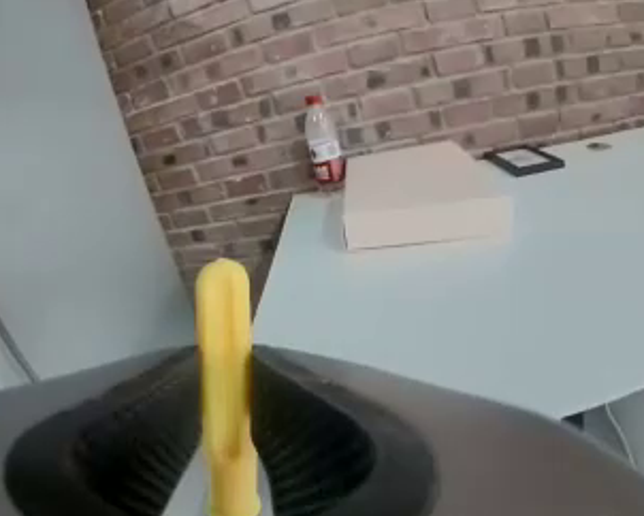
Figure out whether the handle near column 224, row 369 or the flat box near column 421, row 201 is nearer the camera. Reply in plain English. The nearer one is the handle.
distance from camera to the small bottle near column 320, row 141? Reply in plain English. Roughly 66.8 centimeters from the viewpoint.
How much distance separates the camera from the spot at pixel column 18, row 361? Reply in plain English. Roughly 33.4 centimeters.
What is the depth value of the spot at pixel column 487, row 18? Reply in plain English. The depth is 59.3 centimeters.
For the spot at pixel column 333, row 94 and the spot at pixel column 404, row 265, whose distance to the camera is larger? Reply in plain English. The spot at pixel column 333, row 94, by depth.
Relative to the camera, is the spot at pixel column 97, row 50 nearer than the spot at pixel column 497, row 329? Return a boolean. False
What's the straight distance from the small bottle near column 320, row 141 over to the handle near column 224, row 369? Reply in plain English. roughly 62.6 centimeters
